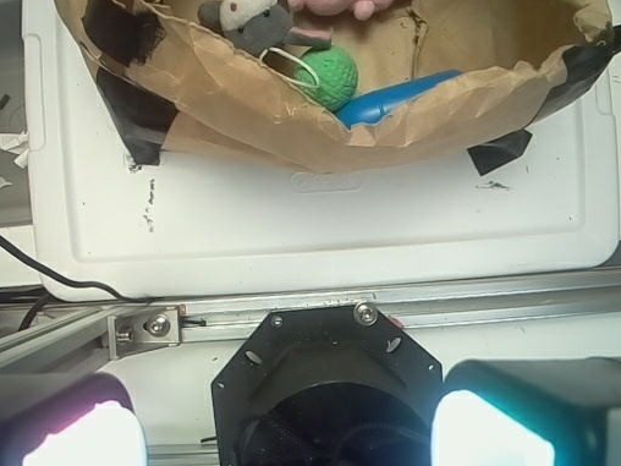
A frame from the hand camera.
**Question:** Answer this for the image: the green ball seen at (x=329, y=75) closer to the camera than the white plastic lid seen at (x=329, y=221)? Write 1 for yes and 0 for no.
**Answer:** 1

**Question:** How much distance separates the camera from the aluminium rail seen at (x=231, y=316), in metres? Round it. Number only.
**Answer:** 0.30

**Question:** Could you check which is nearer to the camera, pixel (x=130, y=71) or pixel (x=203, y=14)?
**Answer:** pixel (x=130, y=71)

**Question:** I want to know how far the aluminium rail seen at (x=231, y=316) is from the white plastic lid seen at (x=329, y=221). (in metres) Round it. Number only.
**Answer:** 0.10

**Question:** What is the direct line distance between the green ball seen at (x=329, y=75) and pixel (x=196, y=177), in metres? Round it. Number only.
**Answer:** 0.12

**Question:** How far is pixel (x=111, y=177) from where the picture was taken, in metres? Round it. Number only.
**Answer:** 0.30

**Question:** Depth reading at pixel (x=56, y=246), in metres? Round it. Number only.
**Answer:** 0.30

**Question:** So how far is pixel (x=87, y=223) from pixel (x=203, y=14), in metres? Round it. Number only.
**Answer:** 0.17

